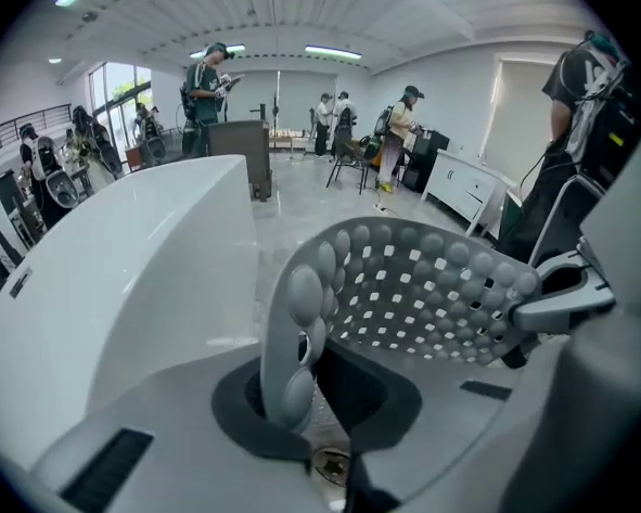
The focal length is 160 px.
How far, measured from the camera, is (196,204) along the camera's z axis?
0.787ft

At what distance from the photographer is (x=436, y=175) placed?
6.411ft

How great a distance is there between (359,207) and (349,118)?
2.793 meters

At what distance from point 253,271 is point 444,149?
3.285 m

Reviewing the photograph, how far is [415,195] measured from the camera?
2.402 meters

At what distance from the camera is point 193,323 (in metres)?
0.220

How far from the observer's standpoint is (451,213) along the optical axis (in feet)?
7.033

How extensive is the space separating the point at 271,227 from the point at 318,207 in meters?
0.552

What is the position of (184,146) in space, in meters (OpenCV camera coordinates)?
(-1.377, -1.141, 1.180)

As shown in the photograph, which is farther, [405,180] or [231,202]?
[405,180]

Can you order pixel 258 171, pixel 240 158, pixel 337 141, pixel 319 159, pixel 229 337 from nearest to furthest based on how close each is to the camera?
pixel 229 337 < pixel 240 158 < pixel 258 171 < pixel 337 141 < pixel 319 159

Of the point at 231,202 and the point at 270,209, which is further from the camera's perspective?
the point at 270,209

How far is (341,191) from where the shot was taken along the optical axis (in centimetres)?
199.0

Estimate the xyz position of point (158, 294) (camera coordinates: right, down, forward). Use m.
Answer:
(-0.193, 0.046, 0.143)

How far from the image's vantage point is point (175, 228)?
18.3 centimetres

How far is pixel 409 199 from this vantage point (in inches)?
86.61

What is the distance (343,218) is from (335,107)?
329.5cm

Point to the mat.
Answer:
(421, 294)
